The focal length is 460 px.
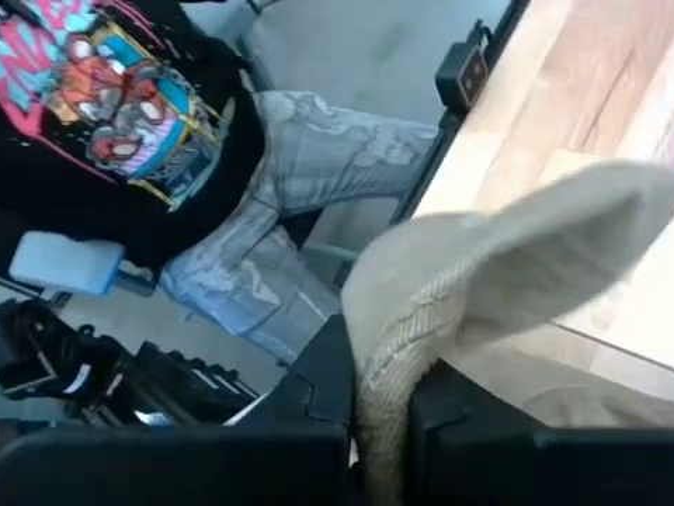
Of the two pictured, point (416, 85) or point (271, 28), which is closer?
point (416, 85)

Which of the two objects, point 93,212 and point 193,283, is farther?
point 193,283

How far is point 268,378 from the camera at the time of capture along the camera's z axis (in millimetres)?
1276

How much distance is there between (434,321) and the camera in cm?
8.4

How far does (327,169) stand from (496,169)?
0.487m

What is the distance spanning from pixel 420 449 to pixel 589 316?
0.338 meters

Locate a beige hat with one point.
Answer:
(478, 288)

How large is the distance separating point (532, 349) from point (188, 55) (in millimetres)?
602

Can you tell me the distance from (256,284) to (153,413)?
1.169 ft

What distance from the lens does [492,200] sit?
16.57 inches

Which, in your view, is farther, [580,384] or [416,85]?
[416,85]

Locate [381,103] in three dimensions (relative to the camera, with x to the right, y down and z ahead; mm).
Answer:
(165, -566, 1724)

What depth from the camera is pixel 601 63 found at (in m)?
0.431

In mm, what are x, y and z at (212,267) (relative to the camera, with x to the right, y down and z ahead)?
(-220, 26, 785)

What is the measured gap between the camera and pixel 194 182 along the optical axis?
2.311 feet

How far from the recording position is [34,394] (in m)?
0.437

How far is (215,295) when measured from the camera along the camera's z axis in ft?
2.592

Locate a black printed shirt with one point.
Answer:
(98, 97)

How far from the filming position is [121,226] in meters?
0.681
